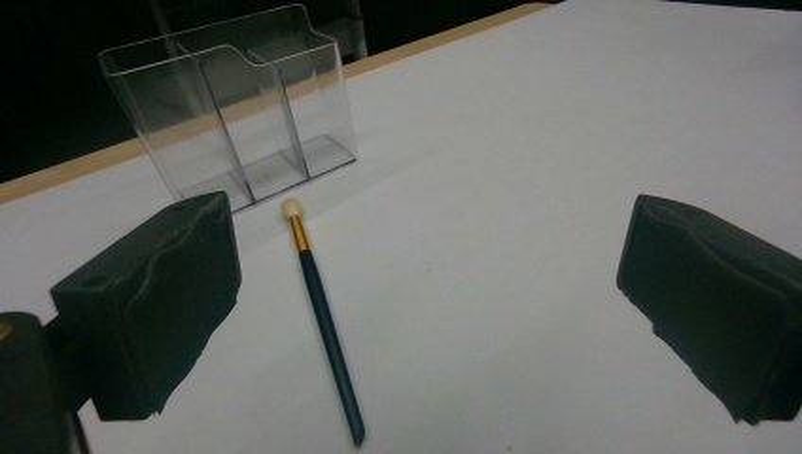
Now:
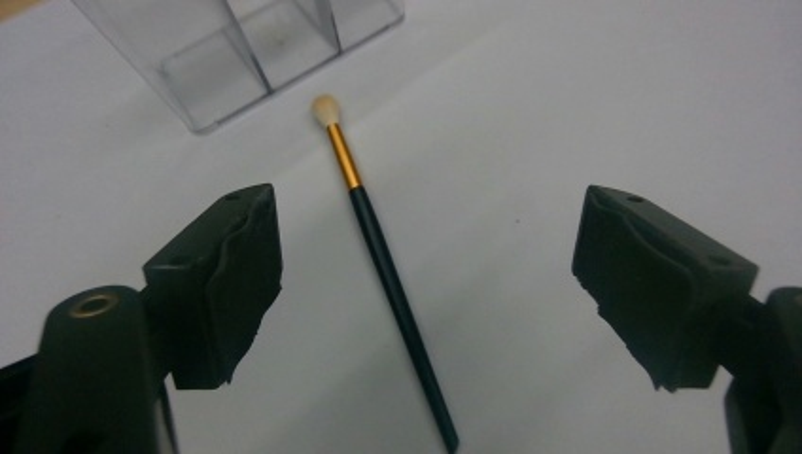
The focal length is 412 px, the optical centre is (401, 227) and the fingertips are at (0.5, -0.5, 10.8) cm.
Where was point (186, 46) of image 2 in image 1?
[201, 181]
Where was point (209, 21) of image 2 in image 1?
[222, 168]
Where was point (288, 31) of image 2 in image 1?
[274, 169]
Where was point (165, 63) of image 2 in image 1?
[184, 191]
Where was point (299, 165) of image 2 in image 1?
[266, 245]
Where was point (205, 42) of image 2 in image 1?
[215, 179]
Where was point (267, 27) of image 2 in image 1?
[261, 168]
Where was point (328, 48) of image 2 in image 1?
[300, 176]
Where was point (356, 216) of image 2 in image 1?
[302, 271]
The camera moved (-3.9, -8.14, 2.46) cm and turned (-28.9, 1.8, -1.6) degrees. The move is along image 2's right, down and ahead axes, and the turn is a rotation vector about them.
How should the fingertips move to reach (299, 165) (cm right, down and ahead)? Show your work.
In image 1: (266, 245)
Lens distortion: small
With the camera's turn undone = (266, 245) rotated by (28.9, -1.8, 1.6) degrees = (237, 17)
Shift in y = 17 − 165 = -148 px
Pixels from centre = 17 − 227 = -210 px
Depth = (focal length × move down − pixels from centre × move ahead) / shift = (412 × (-8.14) − (-210) × 2.46) / (-148) = (-3353.68 − (-516.6)) / (-148) = -2837.08 / (-148) = 19.2 cm
Right of the camera = (x − centre x) × depth / focal length = (299 − 401) × 19.2 / 412 = -4.8 cm
Down from the camera = (y − centre y) × depth / focal length = (165 − 227) × 19.2 / 412 = -2.9 cm
Offset = (right, down, depth) − fingertips = (-4.8, -2.9, 19.2) − (0.5, -0.5, 10.8) = (-5.3, -2.4, 8.4) cm
Is that point where the fingertips would close? no
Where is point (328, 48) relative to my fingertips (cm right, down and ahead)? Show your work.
In image 1: (300, 176)
Lens distortion: small
With the camera's turn undone = (300, 176) rotated by (28.9, -1.8, 1.6) degrees = (266, -78)
Shift in y = -78 − 48 = -126 px
Pixels from centre = -78 − 227 = -305 px
Depth = (focal length × move down − pixels from centre × move ahead) / shift = (412 × (-8.14) − (-305) × 2.46) / (-126) = (-3353.68 − (-750.3)) / (-126) = -2603.38 / (-126) = 20.7 cm
Right of the camera = (x − centre x) × depth / focal length = (328 − 401) × 20.7 / 412 = -3.7 cm
Down from the camera = (y − centre y) × depth / focal length = (48 − 227) × 20.7 / 412 = -9.0 cm
Offset = (right, down, depth) − fingertips = (-3.7, -9.0, 20.7) − (0.5, -0.5, 10.8) = (-4.2, -8.5, 9.9) cm
Is that point where the fingertips would close? no
